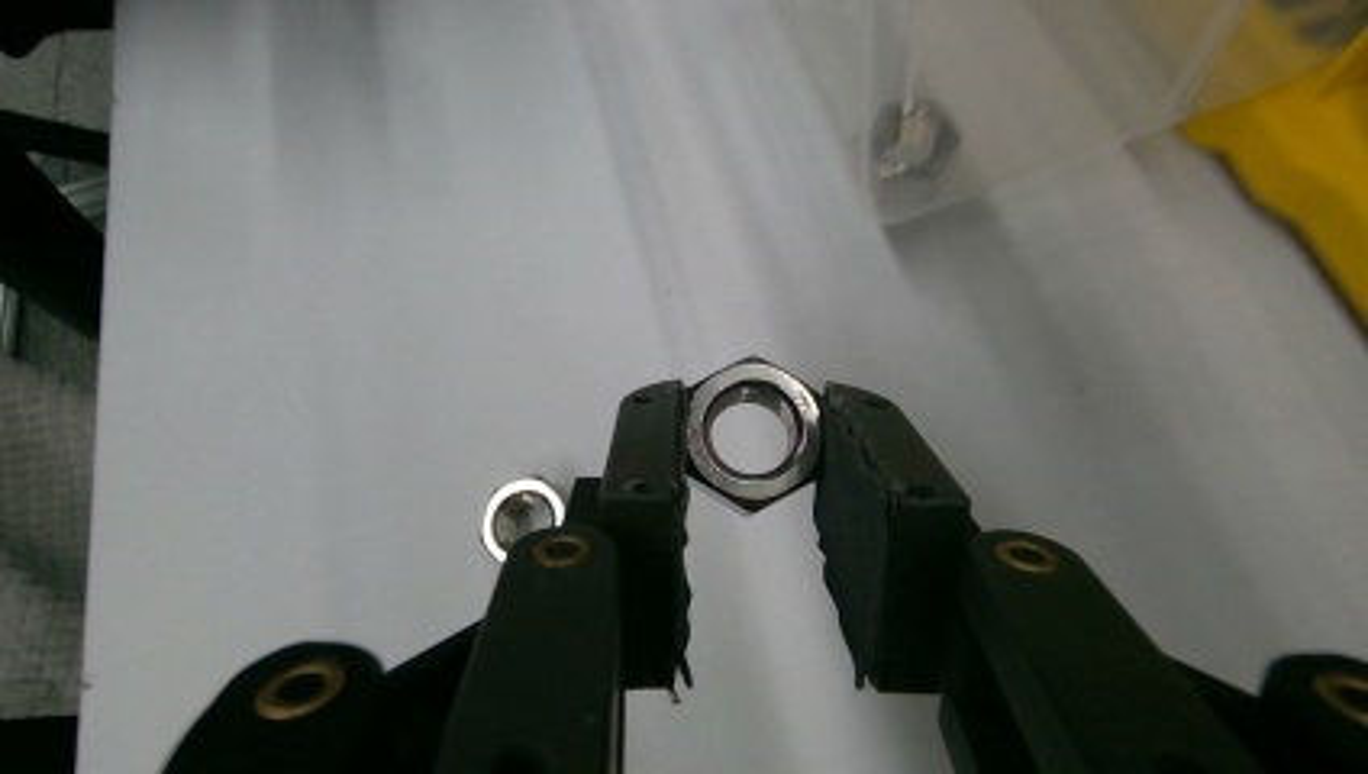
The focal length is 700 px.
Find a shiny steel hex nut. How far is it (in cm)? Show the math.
Location: (753, 382)
Edge pixels: (723, 373), (784, 494)
Apparent size = √((784 - 723)² + (494 - 373)²) = 136 px
Real size ≈ 1.9 cm
Distance = focal length · real size / apparent size = 700 · 1.9 / 136 = 9.8 cm
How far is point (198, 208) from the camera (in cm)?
23.1
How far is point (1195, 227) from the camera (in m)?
0.175
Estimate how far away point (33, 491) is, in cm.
28.5
